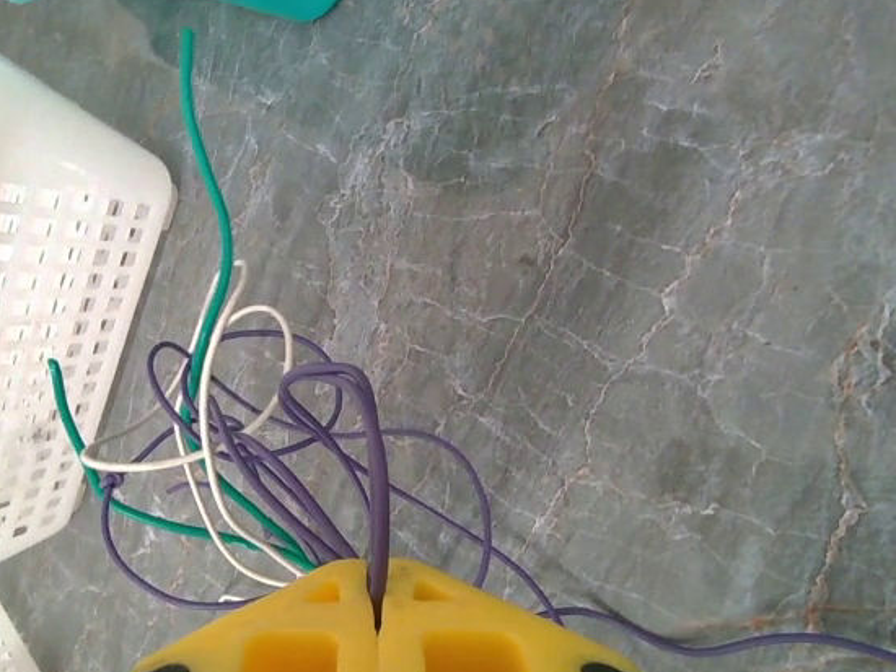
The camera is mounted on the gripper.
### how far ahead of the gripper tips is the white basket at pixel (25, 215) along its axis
140 millimetres

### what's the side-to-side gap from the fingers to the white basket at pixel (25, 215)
left: 119 millimetres

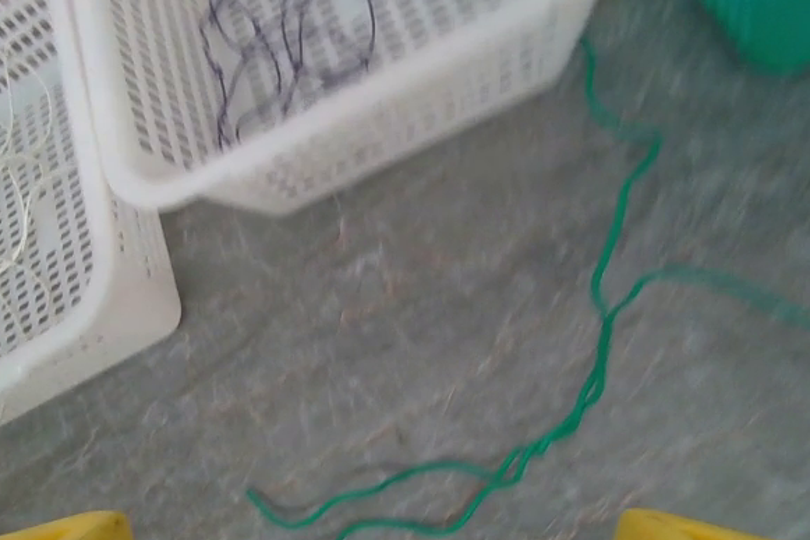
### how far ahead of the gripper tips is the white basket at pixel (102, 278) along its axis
157 millimetres

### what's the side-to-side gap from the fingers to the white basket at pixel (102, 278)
left: 118 millimetres

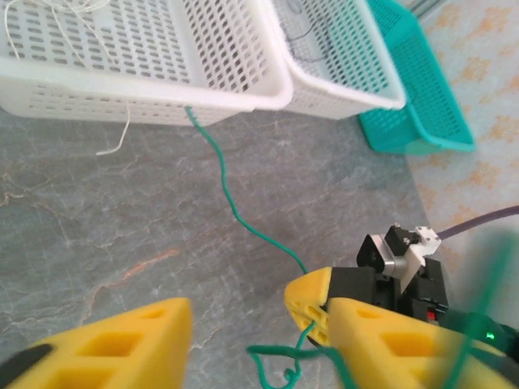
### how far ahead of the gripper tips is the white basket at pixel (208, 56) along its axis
333 millimetres

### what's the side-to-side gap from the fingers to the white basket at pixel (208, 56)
left: 62 millimetres

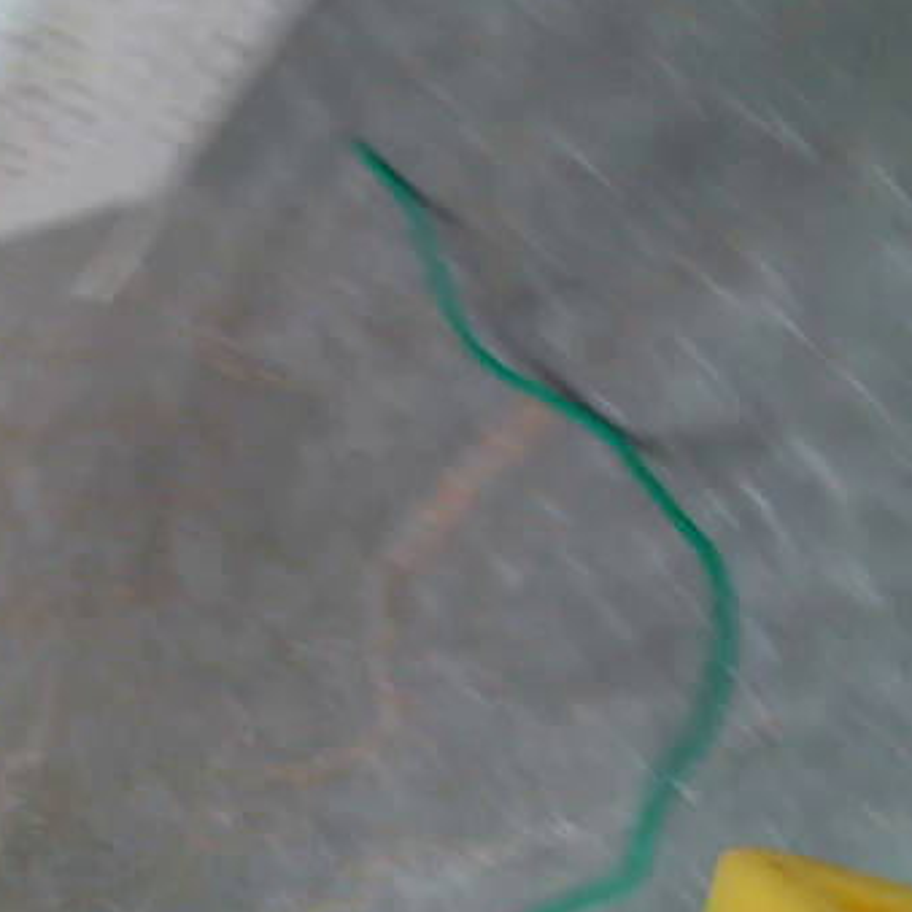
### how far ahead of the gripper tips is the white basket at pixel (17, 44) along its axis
160 millimetres

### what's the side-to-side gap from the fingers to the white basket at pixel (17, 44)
left: 61 millimetres

